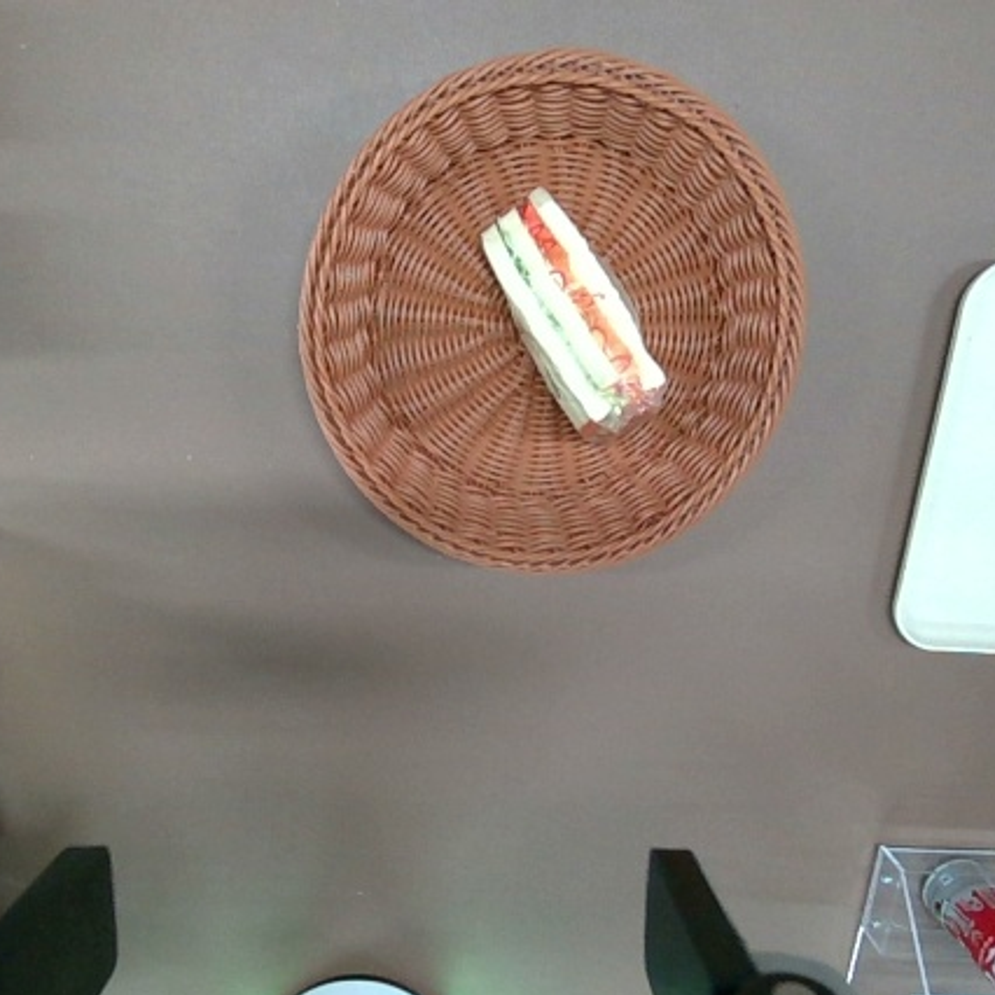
TCP correction for the sandwich @ (571, 311) (centimetres; count right and down as positive): (7.6, -13.6)
tool tip to the sandwich @ (571, 311) along axis (centimetres): 34.8
